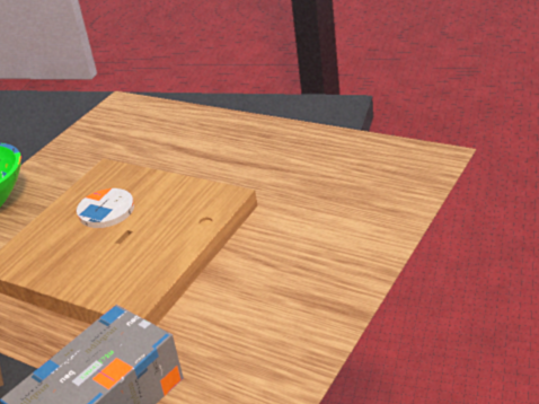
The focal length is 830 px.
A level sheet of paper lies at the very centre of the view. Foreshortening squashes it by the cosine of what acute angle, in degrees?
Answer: 55°
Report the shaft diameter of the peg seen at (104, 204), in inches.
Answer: 2 inches
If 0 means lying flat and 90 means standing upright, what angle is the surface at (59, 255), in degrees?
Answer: 0°
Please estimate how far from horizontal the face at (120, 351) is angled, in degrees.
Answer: 0°
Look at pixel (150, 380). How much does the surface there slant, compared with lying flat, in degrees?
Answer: 90°
